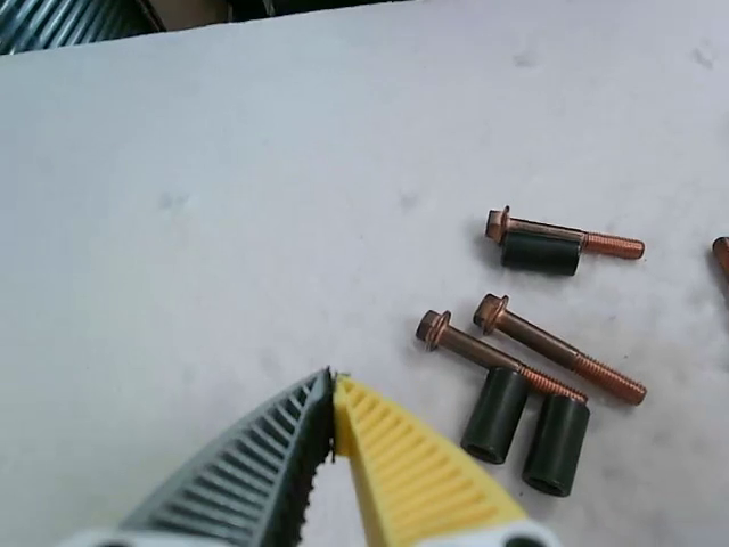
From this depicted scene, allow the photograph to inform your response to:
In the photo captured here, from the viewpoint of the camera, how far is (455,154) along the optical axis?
0.305m

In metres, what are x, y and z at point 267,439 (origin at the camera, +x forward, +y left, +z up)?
(0.095, 0.018, -0.030)

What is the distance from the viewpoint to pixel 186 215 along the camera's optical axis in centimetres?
30.2

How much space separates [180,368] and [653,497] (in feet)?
0.671

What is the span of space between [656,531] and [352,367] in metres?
0.130

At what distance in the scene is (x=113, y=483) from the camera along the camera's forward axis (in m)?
0.216

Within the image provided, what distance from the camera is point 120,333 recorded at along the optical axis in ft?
0.854

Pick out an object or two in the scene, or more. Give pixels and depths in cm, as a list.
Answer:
- sleeve (541, 254): 23.9 cm
- bolt (608, 244): 24.4 cm

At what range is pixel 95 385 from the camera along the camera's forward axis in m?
0.245

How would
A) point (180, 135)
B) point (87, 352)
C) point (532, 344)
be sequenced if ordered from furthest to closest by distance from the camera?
1. point (180, 135)
2. point (87, 352)
3. point (532, 344)

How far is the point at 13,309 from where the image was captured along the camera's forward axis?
0.277 meters

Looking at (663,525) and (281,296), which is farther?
(281,296)

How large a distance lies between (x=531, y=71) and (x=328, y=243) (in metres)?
0.186

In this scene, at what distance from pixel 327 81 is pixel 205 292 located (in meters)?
0.182

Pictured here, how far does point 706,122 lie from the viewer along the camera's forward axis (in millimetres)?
295

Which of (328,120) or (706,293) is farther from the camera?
(328,120)

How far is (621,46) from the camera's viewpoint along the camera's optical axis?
345mm

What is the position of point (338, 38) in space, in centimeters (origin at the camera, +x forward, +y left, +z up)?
(39.3, 2.1, 18.0)
